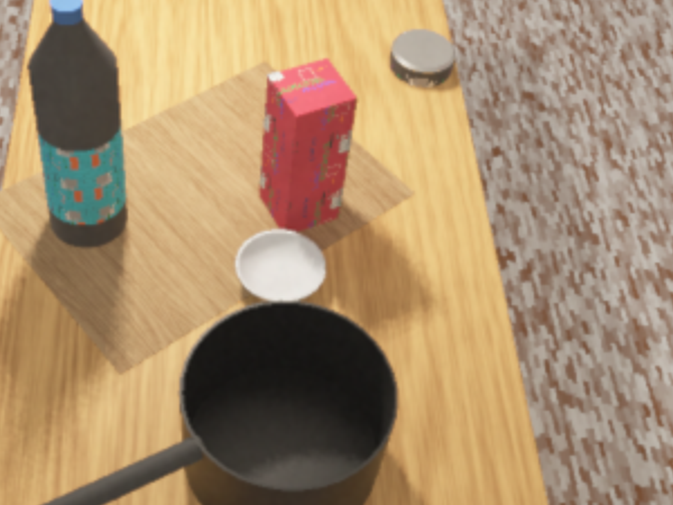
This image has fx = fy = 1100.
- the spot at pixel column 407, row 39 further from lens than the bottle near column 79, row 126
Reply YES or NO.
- YES
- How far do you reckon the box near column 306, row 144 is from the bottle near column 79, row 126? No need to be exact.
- 9 inches
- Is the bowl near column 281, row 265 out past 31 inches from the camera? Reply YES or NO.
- YES
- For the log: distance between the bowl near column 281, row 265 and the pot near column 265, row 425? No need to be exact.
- 8 inches
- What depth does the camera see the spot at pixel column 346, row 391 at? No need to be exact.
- 45 inches
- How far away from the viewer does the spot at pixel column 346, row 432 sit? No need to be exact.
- 44 inches
